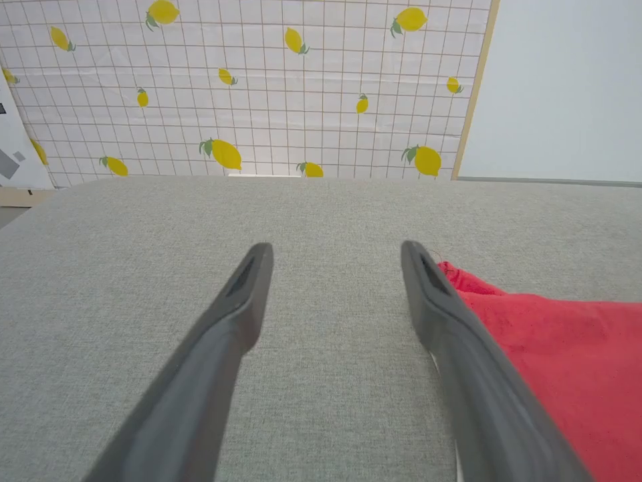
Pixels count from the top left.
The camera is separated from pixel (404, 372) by 20.5 cm.
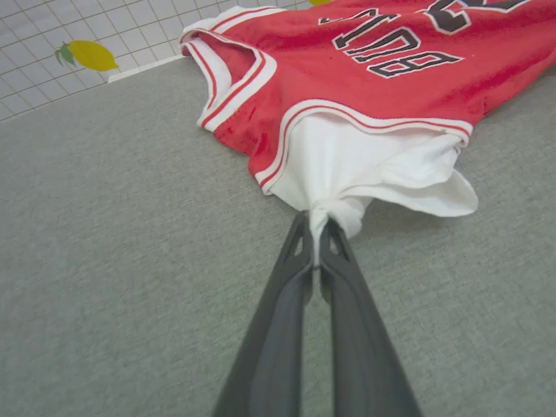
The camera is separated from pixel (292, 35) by 26.4 cm.
